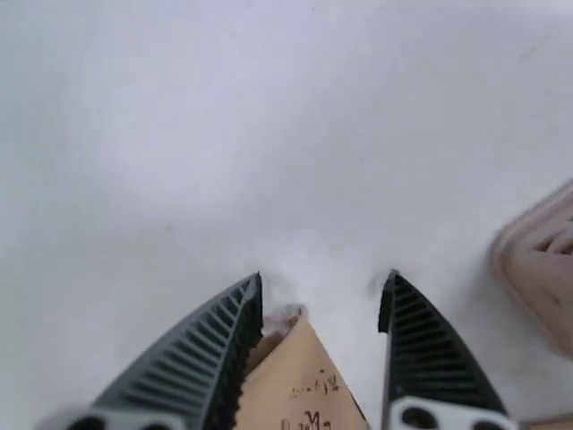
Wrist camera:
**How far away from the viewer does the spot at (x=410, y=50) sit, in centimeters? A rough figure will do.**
roughly 19 cm

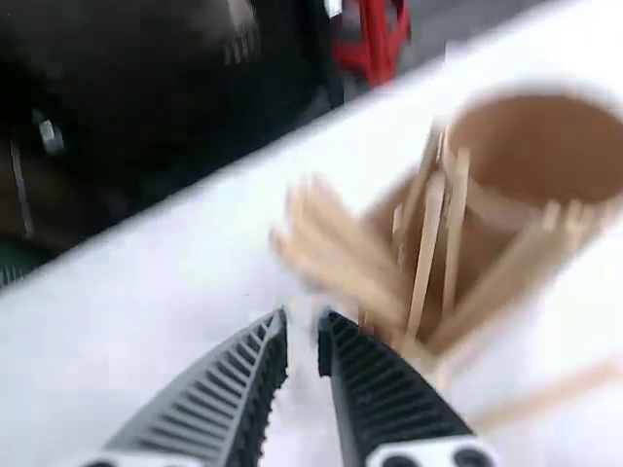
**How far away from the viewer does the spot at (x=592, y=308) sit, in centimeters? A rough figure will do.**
roughly 28 cm

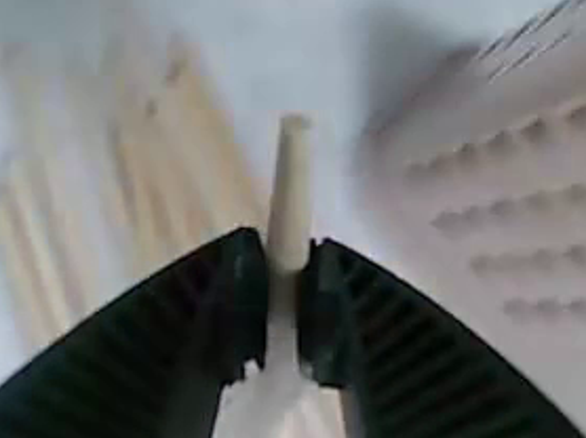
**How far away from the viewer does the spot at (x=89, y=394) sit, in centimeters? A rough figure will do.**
roughly 10 cm

